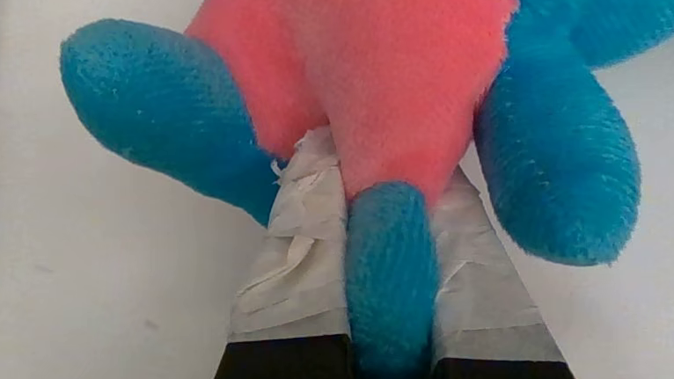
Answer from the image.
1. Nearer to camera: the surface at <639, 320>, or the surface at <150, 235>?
surface at <639, 320>
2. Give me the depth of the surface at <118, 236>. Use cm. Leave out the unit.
20.7
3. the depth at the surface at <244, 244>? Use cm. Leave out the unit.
19.8
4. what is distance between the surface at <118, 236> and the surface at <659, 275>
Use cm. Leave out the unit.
18.0
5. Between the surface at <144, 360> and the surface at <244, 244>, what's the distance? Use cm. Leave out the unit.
4.9
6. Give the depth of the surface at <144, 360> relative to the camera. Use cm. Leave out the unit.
18.4
